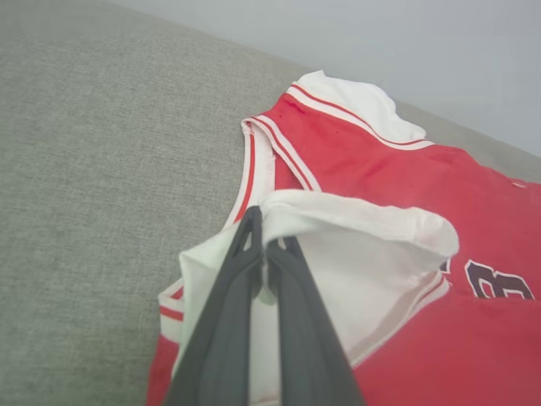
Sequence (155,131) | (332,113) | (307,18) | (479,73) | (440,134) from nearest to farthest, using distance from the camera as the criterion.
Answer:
(155,131)
(332,113)
(440,134)
(307,18)
(479,73)

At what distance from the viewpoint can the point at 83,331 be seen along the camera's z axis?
12.3cm

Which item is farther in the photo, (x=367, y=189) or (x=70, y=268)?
(x=367, y=189)

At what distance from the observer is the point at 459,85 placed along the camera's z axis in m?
0.52

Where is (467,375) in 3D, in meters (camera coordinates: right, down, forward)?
(0.123, 0.108, 0.167)

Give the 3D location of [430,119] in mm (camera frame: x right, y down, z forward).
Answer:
(221, -115, 371)

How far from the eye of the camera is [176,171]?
0.18 meters

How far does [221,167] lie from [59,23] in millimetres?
202

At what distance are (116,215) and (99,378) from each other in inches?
3.08

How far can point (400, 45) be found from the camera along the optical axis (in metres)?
0.46

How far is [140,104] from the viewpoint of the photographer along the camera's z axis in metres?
0.20

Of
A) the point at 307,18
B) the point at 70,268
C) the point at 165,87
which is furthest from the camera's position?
the point at 307,18

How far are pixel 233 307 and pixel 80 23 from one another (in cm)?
30.3

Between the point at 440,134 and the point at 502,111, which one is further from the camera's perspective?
the point at 502,111

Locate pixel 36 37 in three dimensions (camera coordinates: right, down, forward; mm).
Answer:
(-188, -132, 209)

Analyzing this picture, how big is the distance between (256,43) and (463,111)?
464mm

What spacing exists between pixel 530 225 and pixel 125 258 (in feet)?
1.31

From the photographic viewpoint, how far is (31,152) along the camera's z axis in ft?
0.51

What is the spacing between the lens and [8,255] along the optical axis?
0.13 meters

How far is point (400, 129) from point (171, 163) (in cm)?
23.9

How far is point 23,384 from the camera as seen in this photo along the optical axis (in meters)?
0.11

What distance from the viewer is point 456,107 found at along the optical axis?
1.863ft

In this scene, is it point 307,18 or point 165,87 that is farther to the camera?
point 307,18
